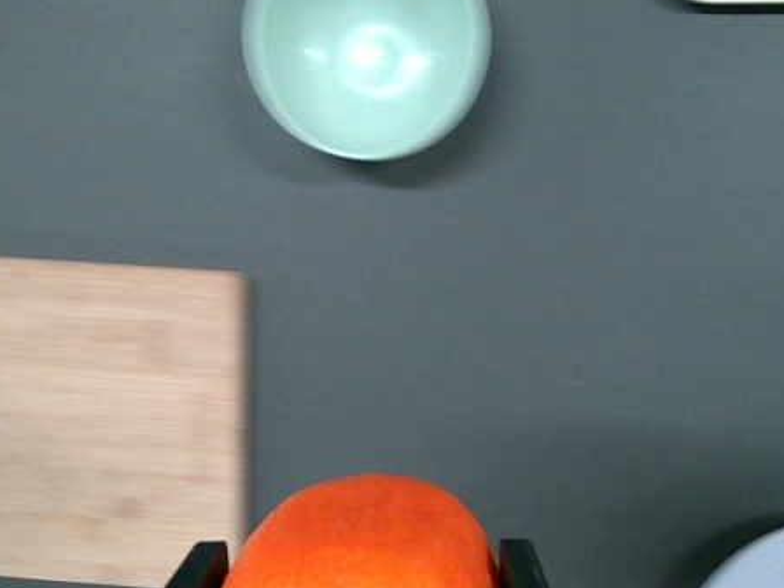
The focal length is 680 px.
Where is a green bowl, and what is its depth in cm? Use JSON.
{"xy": [364, 16], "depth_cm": 42.6}
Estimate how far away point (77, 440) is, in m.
0.485
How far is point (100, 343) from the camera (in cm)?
47.1
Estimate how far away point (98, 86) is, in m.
0.454
